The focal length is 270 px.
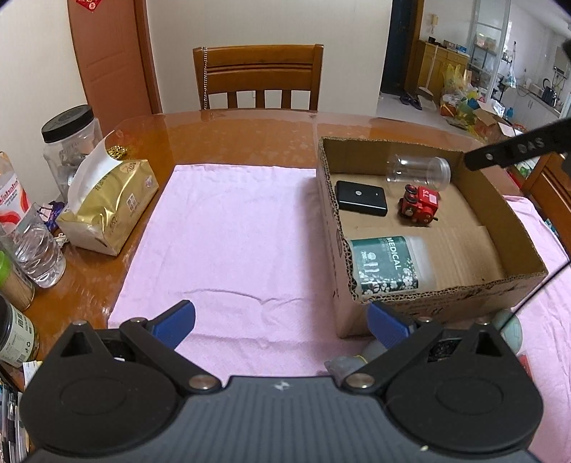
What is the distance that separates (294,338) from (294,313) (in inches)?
1.04

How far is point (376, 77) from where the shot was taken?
174.0cm

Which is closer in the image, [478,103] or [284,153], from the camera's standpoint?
[284,153]

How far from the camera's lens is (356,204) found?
32.4 cm

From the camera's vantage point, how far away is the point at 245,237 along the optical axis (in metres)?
0.312

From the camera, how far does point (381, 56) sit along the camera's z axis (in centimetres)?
160.1

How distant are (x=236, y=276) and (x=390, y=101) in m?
3.309

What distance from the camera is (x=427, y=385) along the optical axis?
0.051 metres

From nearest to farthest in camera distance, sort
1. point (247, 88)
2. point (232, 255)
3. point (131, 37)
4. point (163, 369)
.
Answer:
point (163, 369) → point (232, 255) → point (247, 88) → point (131, 37)

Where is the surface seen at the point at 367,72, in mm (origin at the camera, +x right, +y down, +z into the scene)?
(626, -1218, 1717)

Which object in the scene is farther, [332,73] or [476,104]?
[476,104]

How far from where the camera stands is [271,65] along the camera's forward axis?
0.695 metres

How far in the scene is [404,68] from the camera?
3077 mm

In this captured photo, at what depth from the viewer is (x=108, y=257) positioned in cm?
28.5

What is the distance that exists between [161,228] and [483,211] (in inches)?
17.81

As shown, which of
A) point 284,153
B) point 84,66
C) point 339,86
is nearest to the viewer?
point 284,153

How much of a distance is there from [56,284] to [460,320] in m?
0.489

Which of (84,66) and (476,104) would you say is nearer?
(84,66)

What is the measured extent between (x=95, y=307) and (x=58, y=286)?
8.1 cm

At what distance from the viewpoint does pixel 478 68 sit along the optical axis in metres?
2.562

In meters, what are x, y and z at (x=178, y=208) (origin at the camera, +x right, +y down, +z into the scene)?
(-0.144, -0.031, 0.342)

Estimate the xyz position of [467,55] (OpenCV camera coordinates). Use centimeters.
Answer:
(251.6, -245.8, 244.4)

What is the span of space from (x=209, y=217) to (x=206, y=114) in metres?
0.352
